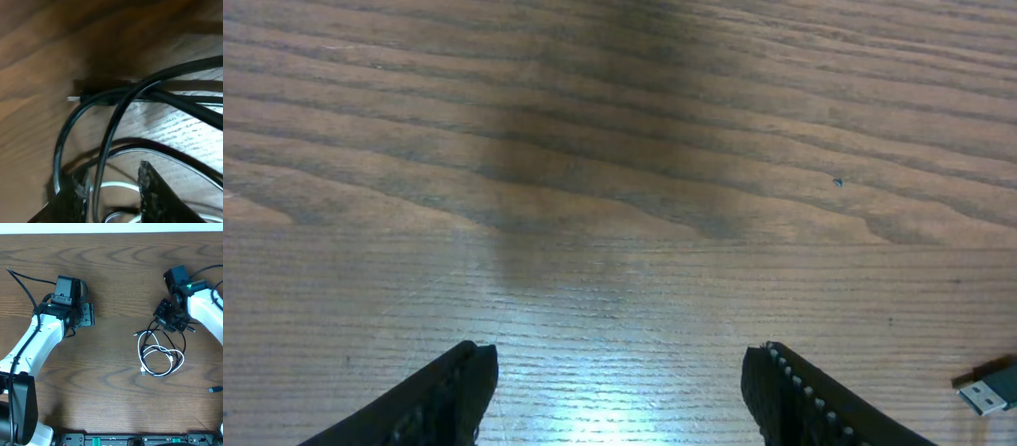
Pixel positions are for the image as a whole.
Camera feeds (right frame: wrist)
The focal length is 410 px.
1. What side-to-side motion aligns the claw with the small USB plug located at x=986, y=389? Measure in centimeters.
About 17.3 cm right.
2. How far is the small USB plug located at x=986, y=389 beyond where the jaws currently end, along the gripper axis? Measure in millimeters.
65 mm forward.
